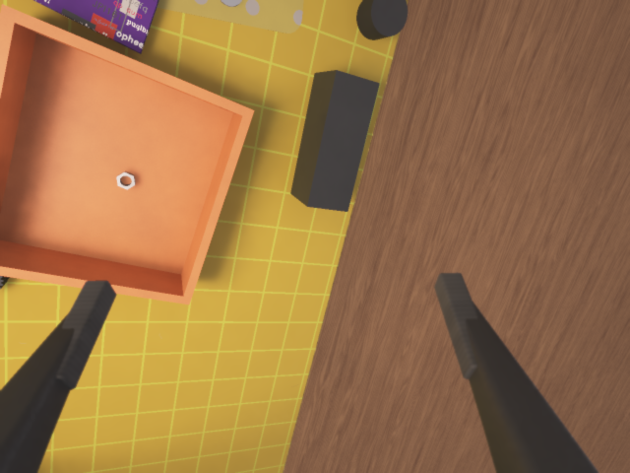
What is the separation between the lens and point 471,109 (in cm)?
143.2

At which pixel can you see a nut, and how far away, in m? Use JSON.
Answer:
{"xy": [125, 185], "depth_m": 0.307}

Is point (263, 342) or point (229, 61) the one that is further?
point (263, 342)

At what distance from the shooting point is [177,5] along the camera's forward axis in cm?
28.4

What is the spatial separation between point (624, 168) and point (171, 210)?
235.4 centimetres

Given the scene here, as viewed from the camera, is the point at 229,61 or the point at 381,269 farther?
the point at 381,269

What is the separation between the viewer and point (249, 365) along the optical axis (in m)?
0.42

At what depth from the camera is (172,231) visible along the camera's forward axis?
33.9cm

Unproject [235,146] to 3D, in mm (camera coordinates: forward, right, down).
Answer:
(290, -63, -71)

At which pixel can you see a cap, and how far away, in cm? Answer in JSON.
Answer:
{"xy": [381, 18], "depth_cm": 31.7}

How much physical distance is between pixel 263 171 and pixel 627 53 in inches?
81.25

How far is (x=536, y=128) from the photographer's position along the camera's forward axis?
1588mm

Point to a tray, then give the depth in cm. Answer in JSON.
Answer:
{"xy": [83, 153], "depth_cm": 29.3}

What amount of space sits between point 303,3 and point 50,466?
51.3 cm

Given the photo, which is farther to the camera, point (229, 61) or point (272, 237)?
point (272, 237)

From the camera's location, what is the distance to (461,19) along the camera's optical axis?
1.29 m

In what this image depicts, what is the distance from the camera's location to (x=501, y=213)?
1.69 metres

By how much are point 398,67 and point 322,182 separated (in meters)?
1.11

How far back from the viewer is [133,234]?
327 millimetres

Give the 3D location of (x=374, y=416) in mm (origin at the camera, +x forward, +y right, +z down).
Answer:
(1849, 300, 905)

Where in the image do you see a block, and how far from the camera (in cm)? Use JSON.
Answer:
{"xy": [333, 139], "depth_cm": 31.5}
